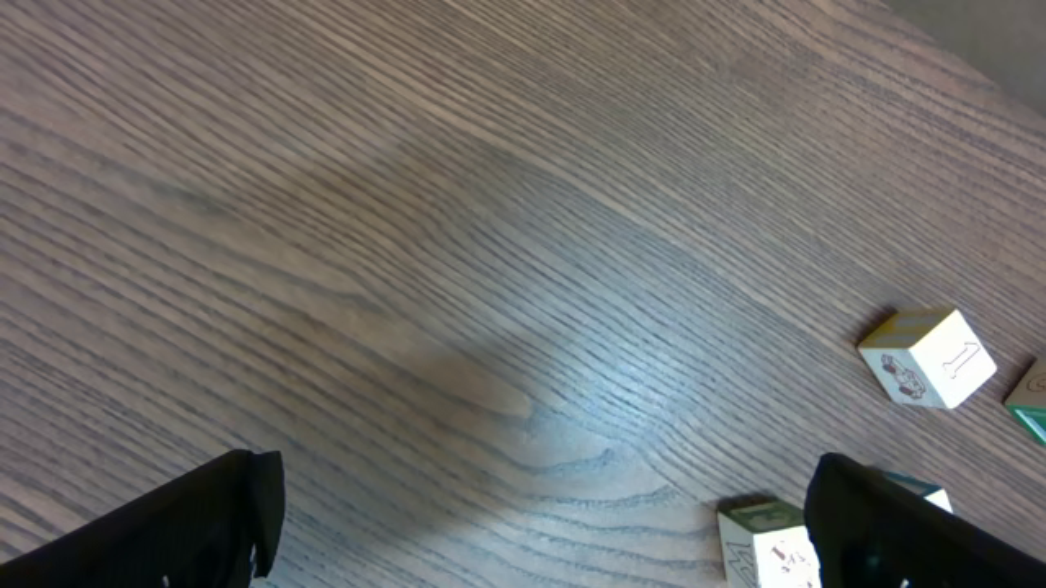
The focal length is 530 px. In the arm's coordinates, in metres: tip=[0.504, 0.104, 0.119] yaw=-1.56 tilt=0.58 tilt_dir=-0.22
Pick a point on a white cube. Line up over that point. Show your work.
White cube: pixel (924, 351)
Going straight down, the gripper lands at: (477, 410)
Gap right in the picture ~ 0.176 m
Gap up in the picture ~ 0.026 m
Picture right, in the arm's axes = (cos(yaw), sin(yaw)) = (cos(-1.56), sin(-1.56)) = (0.011, -1.000)
Picture up, in the arm's axes = (-sin(yaw), cos(yaw)) = (1.000, 0.011)
Move = gap right * picture right + gap up * picture up = 0.176 * (0.011, -1.000) + 0.026 * (1.000, 0.011) = (0.028, -0.176) m
Goal = tip + move = (0.504, 0.104) + (0.028, -0.176) = (0.532, -0.072) m
Distance to move = sqrt(0.028**2 + (-0.176)**2) = 0.178 m
Lined up before moving (within 0.02 m)? 0.178 >= 0.02, so no
